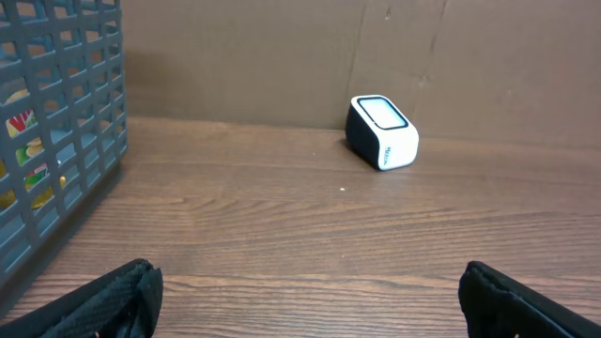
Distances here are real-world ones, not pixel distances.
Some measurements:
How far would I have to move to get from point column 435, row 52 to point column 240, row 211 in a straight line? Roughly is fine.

Somewhere around 47 cm.

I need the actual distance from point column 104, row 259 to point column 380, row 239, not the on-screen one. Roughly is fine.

They're about 29 cm apart.

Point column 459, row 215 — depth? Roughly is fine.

42 cm or so.

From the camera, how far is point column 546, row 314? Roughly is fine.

Point column 546, row 314 sits about 6 cm away.

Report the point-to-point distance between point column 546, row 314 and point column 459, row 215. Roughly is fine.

Looks like 40 cm.

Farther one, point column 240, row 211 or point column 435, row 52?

Point column 435, row 52 is the farther one.

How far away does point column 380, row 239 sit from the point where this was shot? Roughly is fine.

Roughly 36 cm from the viewpoint.

